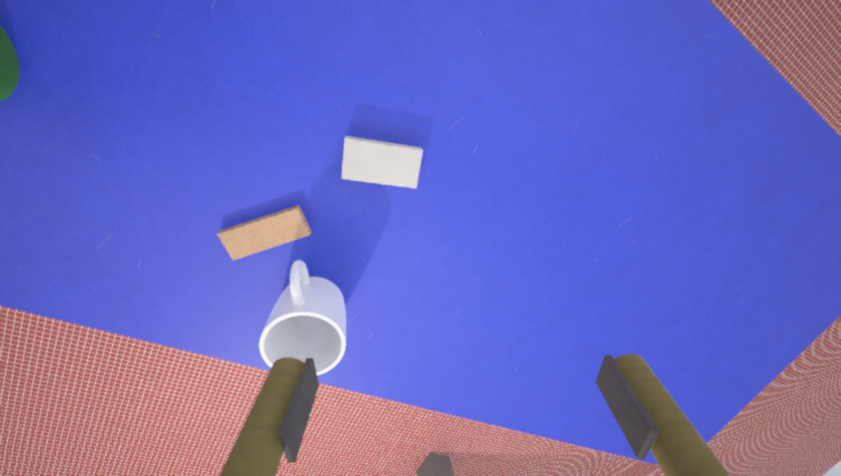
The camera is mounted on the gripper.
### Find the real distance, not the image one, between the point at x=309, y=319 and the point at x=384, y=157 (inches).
9.0 inches

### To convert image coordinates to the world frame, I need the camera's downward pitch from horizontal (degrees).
65°

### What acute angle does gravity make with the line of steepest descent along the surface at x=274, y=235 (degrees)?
90°

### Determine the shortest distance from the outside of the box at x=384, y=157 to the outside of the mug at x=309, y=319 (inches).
3.9 inches

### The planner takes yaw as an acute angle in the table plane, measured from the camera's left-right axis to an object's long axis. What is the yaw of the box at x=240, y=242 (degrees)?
16°

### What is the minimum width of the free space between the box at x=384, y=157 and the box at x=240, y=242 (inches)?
2.3 inches

